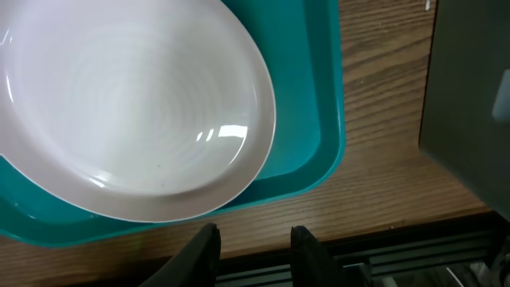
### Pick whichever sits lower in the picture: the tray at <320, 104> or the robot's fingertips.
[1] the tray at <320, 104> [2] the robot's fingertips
2

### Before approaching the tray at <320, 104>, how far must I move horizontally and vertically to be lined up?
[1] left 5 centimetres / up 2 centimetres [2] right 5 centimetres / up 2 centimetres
2

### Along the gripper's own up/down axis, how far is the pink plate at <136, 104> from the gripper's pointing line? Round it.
up 2 centimetres

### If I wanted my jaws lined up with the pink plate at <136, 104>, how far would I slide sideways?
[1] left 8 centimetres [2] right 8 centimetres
1

